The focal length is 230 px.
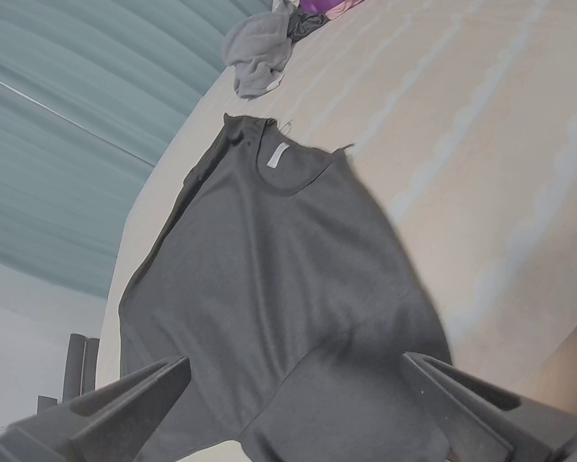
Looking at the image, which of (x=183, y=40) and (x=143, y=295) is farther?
(x=183, y=40)

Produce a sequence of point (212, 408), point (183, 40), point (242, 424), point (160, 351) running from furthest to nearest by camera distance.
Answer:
point (183, 40)
point (160, 351)
point (212, 408)
point (242, 424)

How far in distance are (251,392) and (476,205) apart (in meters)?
0.21

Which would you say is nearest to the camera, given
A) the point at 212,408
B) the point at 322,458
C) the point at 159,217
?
the point at 322,458

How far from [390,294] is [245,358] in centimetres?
13.2

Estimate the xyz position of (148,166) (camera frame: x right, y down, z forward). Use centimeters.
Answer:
(-101.5, -47.9, 150.2)

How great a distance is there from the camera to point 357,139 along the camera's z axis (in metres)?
0.20

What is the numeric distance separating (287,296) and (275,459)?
125mm

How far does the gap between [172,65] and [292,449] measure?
1757 mm

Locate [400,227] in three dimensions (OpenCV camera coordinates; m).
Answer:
(0.074, -0.003, 0.145)

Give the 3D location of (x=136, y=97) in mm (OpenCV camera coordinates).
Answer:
(-969, -867, 1209)

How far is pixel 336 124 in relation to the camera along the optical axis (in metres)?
0.23

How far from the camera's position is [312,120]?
26.5 centimetres

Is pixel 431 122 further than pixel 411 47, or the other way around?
pixel 411 47

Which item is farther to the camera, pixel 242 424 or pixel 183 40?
pixel 183 40

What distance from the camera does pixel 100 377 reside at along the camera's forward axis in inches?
22.63

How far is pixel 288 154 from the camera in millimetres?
257

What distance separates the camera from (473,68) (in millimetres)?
140

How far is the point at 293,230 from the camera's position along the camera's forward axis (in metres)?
0.21

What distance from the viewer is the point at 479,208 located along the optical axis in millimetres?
113

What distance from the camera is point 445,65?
0.16 m

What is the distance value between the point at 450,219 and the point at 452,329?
0.06 meters

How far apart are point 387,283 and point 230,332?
0.15 meters
